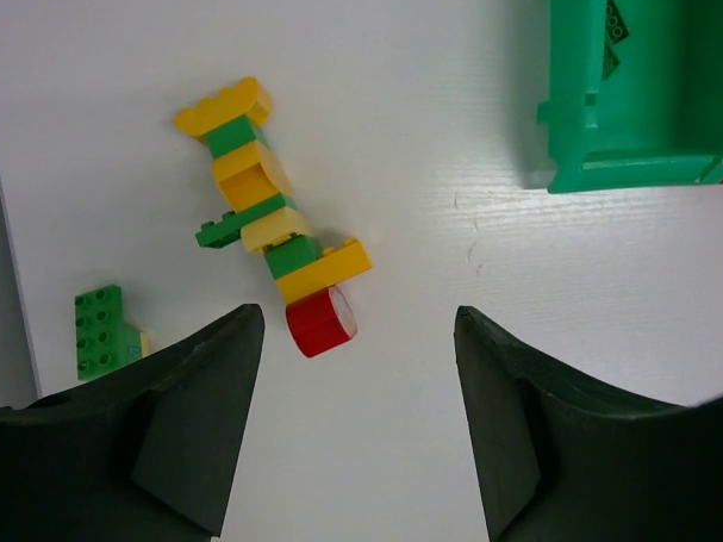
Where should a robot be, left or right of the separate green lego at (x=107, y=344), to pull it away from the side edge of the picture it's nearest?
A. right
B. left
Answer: A
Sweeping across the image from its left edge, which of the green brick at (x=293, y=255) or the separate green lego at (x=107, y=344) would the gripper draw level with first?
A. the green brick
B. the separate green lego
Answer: B
